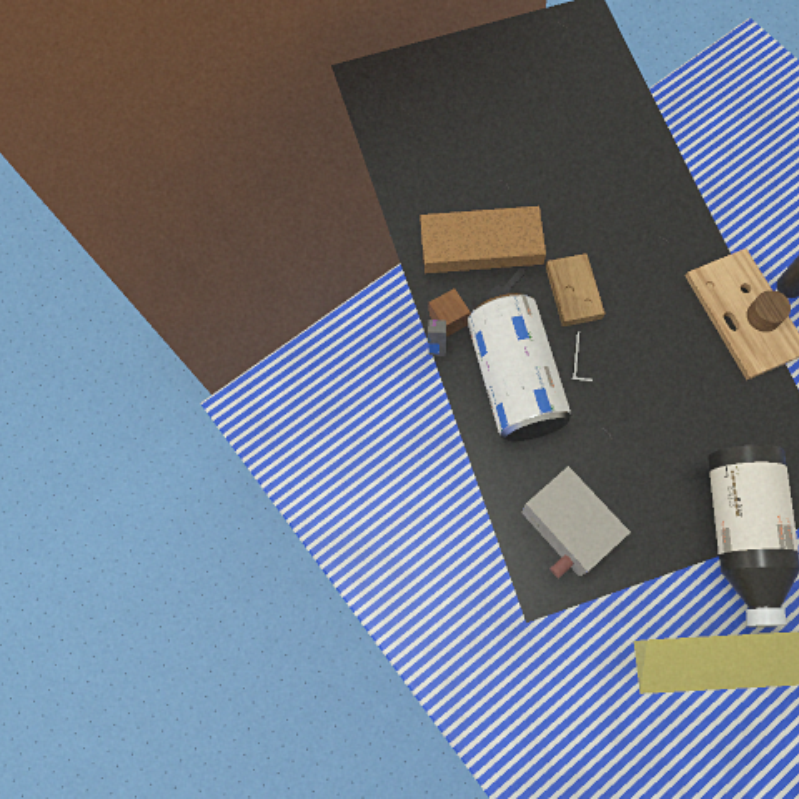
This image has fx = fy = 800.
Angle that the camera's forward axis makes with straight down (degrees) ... 18
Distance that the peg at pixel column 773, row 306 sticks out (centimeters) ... 2
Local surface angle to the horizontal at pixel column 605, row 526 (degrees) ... 0
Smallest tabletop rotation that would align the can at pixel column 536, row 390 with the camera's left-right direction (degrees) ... 77
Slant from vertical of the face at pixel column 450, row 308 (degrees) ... 90
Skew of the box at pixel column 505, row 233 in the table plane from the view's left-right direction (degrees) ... 4
